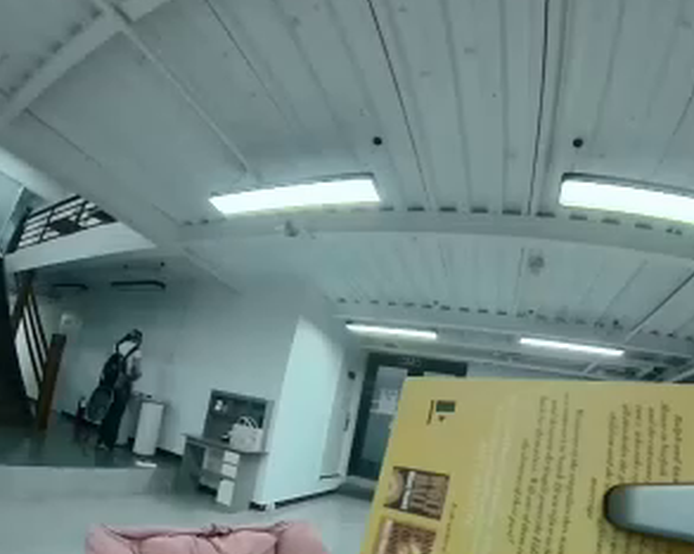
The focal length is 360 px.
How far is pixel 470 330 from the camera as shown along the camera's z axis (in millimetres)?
4681

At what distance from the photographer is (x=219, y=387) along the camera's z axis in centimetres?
420.5

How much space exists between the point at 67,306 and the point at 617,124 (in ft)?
23.946

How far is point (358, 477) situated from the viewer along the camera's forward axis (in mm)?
4857

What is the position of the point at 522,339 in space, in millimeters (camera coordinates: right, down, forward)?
(2097, 669, 3965)

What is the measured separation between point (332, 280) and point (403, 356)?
1.895 m

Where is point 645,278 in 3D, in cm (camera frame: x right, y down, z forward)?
(260.2, -16.2, 263.0)

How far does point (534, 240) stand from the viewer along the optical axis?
250.1 centimetres

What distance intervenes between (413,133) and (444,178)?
1.413 ft

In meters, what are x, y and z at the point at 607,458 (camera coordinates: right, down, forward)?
(0.146, 0.092, 0.150)

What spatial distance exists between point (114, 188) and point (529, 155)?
10.827 ft

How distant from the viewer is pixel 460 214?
273.2 centimetres

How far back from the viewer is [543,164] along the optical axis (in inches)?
82.07

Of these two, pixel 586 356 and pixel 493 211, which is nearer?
pixel 493 211

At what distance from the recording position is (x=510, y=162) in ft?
7.093

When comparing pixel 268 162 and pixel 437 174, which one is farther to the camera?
pixel 268 162

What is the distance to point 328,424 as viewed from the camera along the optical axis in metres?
4.805

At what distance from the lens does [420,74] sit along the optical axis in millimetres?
1820

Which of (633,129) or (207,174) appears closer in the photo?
(633,129)

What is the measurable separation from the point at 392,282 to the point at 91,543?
387.0cm

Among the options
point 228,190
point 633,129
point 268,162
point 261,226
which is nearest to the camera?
point 633,129

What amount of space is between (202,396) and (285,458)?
130.8 cm

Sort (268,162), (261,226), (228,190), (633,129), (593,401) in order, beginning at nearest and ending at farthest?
1. (593,401)
2. (633,129)
3. (228,190)
4. (268,162)
5. (261,226)
